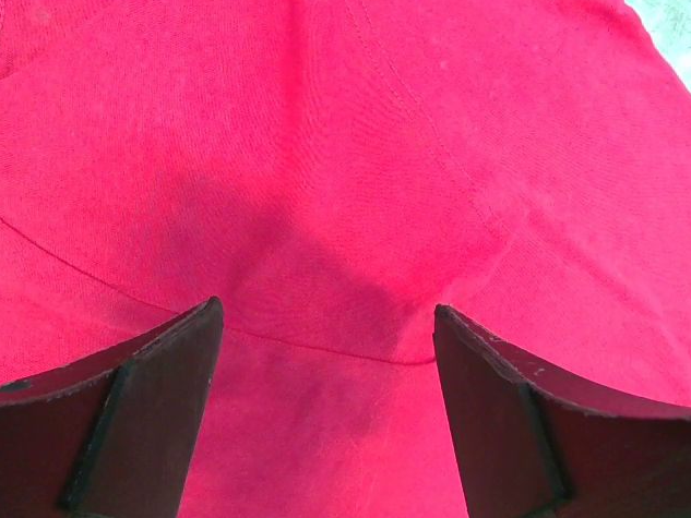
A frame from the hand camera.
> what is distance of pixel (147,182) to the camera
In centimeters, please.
Roughly 15.8 cm.
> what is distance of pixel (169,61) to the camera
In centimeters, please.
Roughly 15.6 cm.
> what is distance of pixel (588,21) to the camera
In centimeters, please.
Roughly 22.3 cm.
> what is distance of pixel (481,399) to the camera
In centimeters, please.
Roughly 9.8 cm.
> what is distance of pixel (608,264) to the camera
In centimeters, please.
Roughly 25.7 cm.
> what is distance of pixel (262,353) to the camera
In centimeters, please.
Roughly 18.5 cm.
